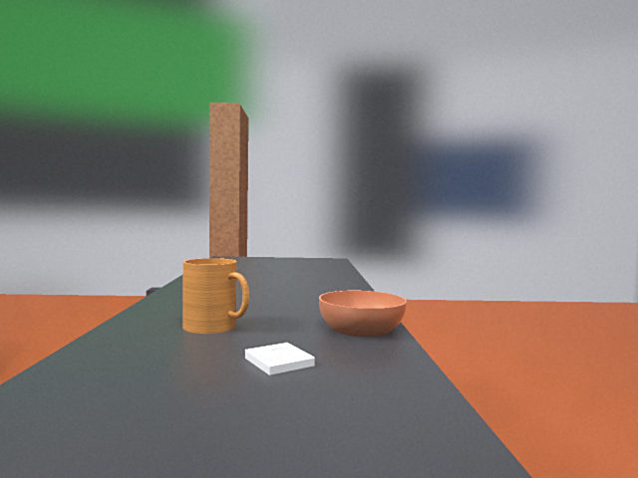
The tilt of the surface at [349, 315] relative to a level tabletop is 82 deg.
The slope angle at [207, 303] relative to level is 90 deg.
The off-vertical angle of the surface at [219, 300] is 0 deg.
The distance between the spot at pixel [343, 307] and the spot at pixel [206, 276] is 8.5in.
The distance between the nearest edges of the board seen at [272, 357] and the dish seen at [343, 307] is 4.0in.
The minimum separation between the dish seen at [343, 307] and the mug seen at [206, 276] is 4.5in.
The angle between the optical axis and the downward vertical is 86 deg.
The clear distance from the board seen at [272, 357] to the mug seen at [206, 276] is 4.2in.
